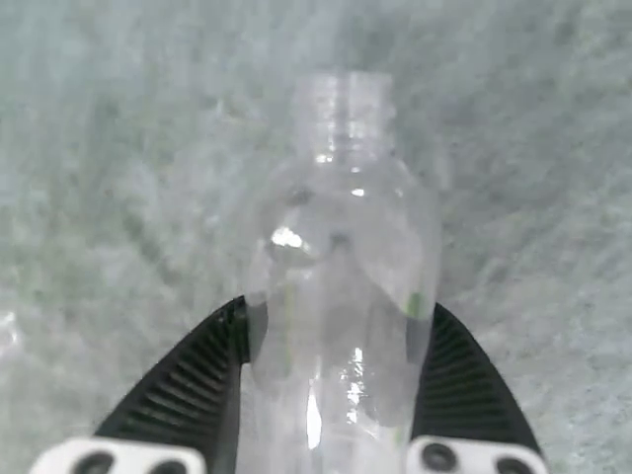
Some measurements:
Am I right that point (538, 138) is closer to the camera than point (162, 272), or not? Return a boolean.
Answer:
True
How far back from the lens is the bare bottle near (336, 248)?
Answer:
111 millimetres.
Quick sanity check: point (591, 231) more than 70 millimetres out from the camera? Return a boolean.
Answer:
True
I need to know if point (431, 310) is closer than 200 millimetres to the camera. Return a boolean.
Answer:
True
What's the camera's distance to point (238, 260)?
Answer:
118 millimetres.
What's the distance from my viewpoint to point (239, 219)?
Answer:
115 millimetres.
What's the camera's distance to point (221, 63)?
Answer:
100 millimetres.
